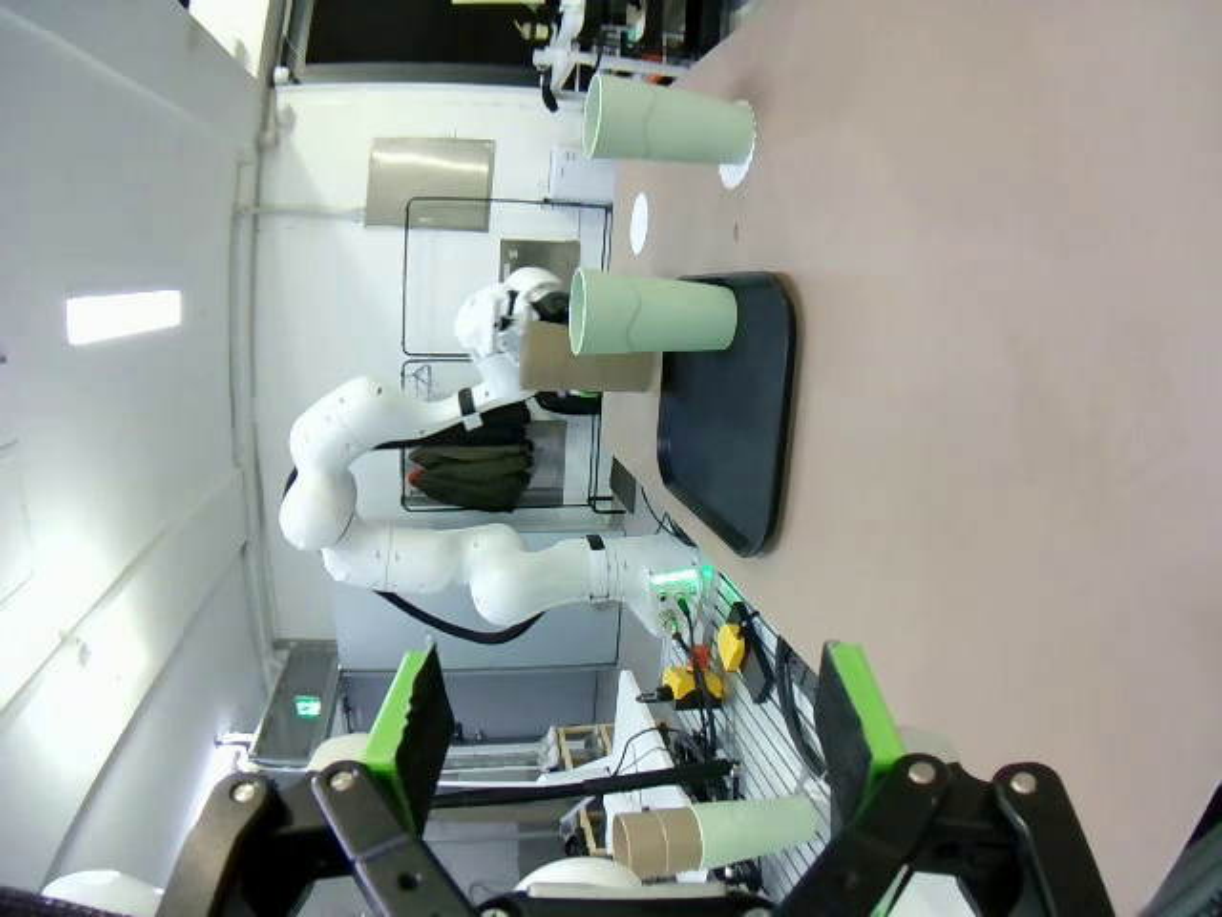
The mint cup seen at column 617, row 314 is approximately 0.07 meters in width.
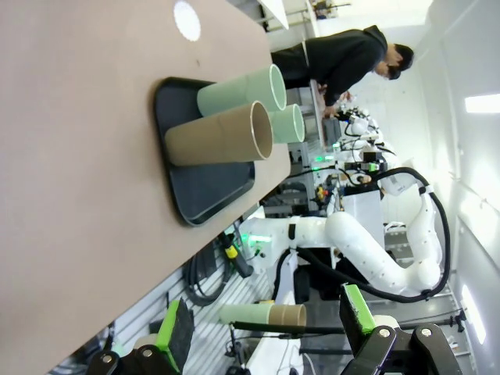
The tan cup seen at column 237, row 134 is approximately 0.07 meters in width.
